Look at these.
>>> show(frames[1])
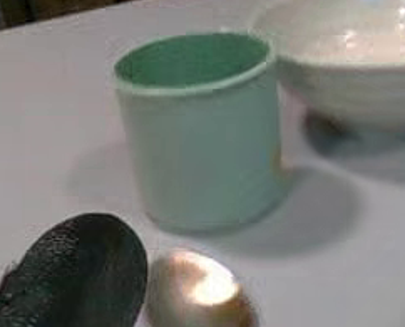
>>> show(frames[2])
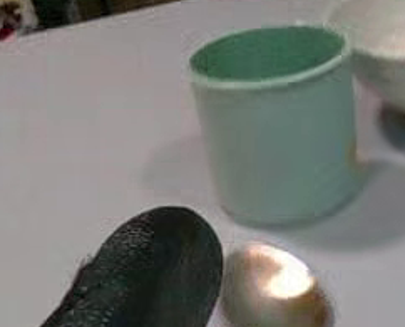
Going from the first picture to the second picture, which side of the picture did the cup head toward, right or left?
right
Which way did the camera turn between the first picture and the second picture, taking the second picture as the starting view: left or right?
right
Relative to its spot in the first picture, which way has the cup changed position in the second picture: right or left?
right
